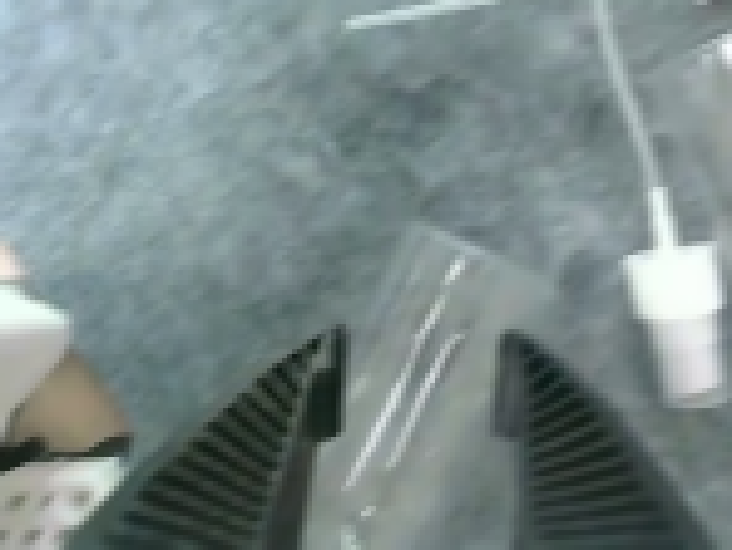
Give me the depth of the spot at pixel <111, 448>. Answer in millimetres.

197

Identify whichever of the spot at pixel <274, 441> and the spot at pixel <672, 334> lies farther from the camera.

spot at pixel <672, 334>

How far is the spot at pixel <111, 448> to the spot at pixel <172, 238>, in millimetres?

63

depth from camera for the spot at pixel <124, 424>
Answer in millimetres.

205

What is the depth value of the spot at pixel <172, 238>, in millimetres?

217

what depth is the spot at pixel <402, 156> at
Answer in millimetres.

212

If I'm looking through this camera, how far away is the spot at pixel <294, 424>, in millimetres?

112

